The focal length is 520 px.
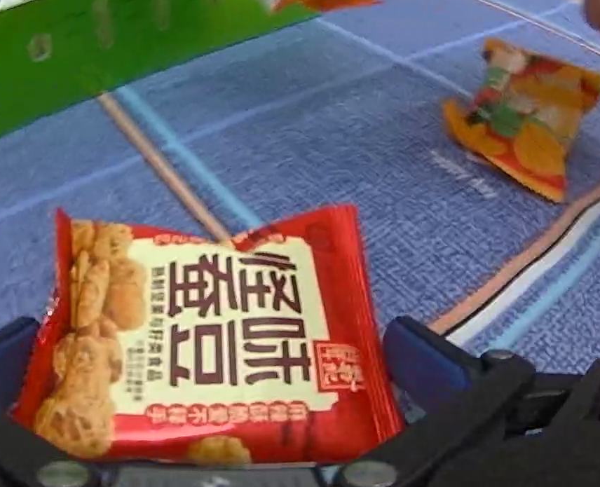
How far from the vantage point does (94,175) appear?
0.223 meters

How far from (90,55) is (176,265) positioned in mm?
175

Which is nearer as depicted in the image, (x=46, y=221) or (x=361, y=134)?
(x=46, y=221)

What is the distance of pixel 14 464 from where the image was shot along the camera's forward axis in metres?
0.058

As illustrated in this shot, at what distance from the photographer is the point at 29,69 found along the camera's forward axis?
23.8 centimetres

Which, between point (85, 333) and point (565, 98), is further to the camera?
point (565, 98)

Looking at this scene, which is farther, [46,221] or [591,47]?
[591,47]

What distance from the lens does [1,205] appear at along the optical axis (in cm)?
20.8

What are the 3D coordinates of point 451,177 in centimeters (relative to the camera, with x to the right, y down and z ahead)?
(6.7, -2.8, 22.1)

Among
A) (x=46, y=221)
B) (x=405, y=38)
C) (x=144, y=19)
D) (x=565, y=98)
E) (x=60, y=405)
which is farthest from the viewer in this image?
(x=405, y=38)

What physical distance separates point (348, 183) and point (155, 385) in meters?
0.125

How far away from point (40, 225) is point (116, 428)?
11.7cm

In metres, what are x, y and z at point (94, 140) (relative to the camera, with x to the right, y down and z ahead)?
(-0.102, -0.051, 0.243)

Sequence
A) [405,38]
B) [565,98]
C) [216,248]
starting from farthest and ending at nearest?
[405,38]
[565,98]
[216,248]

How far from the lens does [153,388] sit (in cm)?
12.3

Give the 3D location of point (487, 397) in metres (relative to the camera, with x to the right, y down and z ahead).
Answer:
(0.033, 0.027, 0.085)

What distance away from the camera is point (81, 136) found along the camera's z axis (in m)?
0.246

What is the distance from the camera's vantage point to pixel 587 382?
8.6 cm

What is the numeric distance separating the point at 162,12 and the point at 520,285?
0.237 metres

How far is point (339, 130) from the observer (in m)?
0.247

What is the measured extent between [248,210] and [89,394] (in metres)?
0.105

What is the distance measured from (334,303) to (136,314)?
55mm

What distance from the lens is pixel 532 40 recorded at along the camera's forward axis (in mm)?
334
